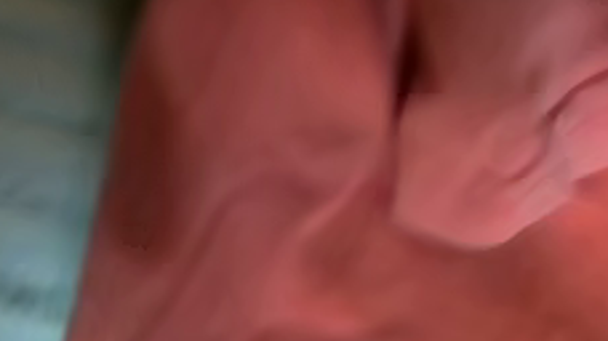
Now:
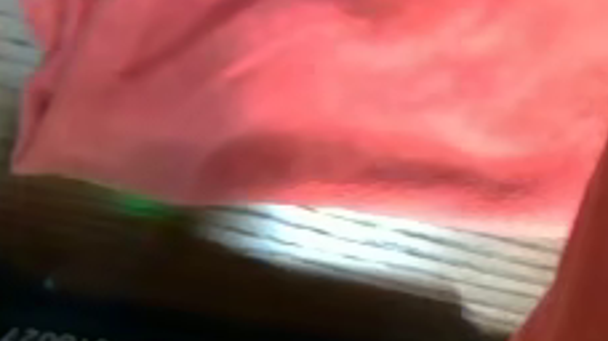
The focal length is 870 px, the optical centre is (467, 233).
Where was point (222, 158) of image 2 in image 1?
out of view
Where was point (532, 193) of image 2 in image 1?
out of view
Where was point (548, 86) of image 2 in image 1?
out of view
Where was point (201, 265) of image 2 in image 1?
out of view
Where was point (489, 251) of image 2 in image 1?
out of view
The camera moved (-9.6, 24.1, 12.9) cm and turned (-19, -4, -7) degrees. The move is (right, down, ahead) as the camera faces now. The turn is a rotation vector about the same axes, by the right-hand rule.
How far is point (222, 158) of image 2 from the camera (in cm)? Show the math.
Match in image 1: out of view, so can't triangulate
Estimated depth ~ 20.0 cm
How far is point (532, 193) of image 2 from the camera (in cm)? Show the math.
Match in image 1: out of view, so can't triangulate
Estimated depth ~ 22.1 cm
